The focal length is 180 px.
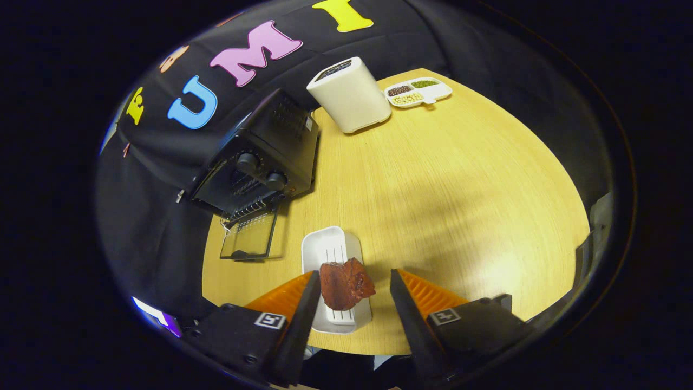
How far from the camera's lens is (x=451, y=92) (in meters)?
0.286

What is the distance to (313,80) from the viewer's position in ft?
0.975

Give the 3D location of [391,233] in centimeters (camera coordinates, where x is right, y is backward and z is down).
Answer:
(5.4, -23.4, 4.8)

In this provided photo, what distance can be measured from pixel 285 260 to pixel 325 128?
1.307 ft

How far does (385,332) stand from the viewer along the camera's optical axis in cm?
16.5

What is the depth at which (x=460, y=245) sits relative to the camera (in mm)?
178

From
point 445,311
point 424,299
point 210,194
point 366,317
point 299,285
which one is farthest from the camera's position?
point 210,194

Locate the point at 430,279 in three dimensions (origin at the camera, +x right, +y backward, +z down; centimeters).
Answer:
(9.4, -17.8, 10.5)

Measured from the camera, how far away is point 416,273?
0.621 feet

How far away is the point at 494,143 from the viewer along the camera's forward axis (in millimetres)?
199

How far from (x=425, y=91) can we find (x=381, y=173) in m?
0.274

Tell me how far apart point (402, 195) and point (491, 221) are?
0.134 metres

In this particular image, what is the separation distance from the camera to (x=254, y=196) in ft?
1.391

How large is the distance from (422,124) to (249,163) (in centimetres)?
31.5

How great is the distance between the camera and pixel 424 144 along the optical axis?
26.9cm

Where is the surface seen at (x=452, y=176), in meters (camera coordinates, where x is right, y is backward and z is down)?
(0.143, -0.220, -0.042)

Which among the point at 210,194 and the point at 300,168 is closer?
the point at 300,168

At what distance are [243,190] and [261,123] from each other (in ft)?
0.949

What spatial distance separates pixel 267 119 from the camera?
0.857 ft

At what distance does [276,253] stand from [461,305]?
1.115ft

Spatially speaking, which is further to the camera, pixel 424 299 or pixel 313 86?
pixel 313 86

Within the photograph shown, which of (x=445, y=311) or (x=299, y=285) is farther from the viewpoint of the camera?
(x=299, y=285)

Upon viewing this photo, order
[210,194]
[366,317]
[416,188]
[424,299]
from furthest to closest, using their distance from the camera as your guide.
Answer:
[210,194], [416,188], [366,317], [424,299]
